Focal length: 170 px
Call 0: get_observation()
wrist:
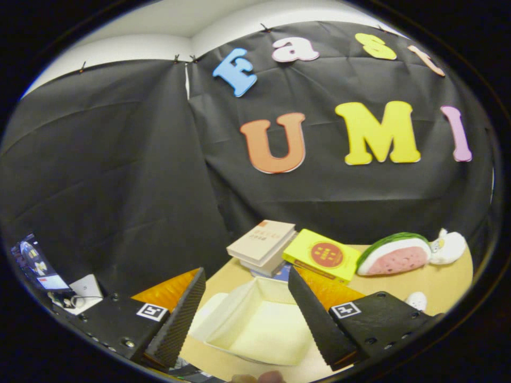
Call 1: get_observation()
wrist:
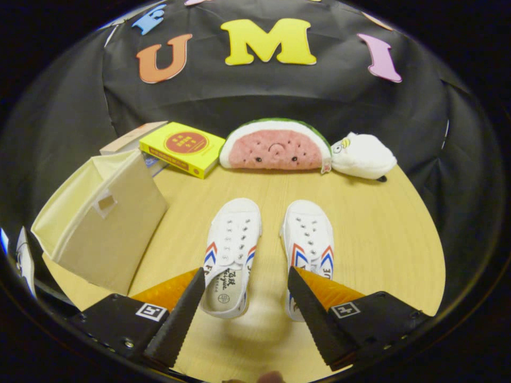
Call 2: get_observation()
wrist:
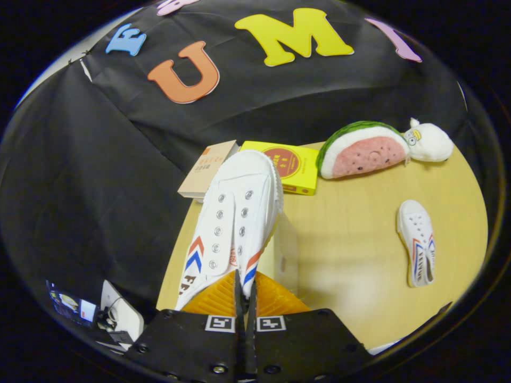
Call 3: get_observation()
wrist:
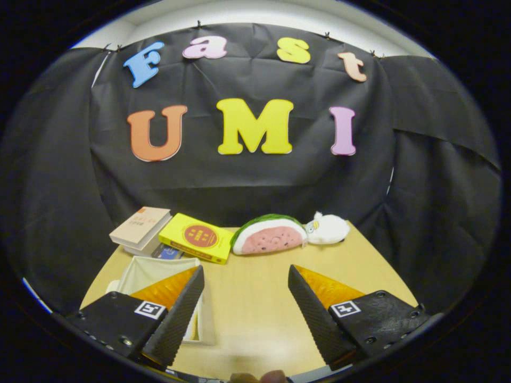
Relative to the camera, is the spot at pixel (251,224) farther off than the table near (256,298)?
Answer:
yes
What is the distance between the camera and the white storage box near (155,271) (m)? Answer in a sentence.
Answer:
The range from the camera to the white storage box near (155,271) is 0.374 m.
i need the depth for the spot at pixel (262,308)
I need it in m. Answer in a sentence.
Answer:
The spot at pixel (262,308) appears at a camera distance of 0.371 m.
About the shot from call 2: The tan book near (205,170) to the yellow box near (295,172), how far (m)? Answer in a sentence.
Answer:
The straight-line distance between the tan book near (205,170) and the yellow box near (295,172) is 0.327 m.
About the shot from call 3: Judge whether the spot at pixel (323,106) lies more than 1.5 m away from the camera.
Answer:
no
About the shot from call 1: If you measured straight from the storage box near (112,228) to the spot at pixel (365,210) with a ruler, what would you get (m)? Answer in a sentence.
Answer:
Taking depth into account, the storage box near (112,228) and the spot at pixel (365,210) are 0.466 m apart.
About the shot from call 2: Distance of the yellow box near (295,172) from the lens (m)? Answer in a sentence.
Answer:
The camera sees the yellow box near (295,172) at a depth of 0.490 m.
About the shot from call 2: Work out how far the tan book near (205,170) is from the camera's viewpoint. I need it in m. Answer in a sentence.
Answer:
The range from the camera to the tan book near (205,170) is 0.612 m.
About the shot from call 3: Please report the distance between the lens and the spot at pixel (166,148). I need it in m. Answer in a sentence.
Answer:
The depth of the spot at pixel (166,148) is 0.765 m.
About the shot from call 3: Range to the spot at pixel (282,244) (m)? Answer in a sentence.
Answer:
The estimated depth of the spot at pixel (282,244) from the camera is 0.602 m.
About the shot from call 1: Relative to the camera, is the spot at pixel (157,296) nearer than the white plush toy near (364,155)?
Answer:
yes
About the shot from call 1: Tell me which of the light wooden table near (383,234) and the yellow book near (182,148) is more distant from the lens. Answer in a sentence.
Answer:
Out of the light wooden table near (383,234) and the yellow book near (182,148), the one further from the camera is the yellow book.
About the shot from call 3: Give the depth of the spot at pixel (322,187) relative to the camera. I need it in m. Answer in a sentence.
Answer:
Relative to the camera, the spot at pixel (322,187) sits at a depth of 0.883 m.
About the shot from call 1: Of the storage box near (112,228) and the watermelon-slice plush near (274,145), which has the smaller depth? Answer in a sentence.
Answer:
Out of the storage box near (112,228) and the watermelon-slice plush near (274,145), closest to the camera is the storage box.
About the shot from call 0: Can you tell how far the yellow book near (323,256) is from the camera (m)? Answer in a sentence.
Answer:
Seen from the camera, the yellow book near (323,256) lies at a depth of 0.518 m.
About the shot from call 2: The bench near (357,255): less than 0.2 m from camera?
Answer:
no
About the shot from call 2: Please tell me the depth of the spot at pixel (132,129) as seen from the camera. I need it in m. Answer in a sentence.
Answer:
The image puts the spot at pixel (132,129) at a depth of 0.715 m.
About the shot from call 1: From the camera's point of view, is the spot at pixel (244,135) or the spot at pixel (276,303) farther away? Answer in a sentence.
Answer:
Ranking the spot at pixel (276,303) and the spot at pixel (244,135) by depth, the farther comes out as the spot at pixel (244,135).
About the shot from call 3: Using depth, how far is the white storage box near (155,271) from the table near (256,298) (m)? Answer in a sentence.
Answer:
The white storage box near (155,271) and the table near (256,298) sit about 0.310 m from each other.
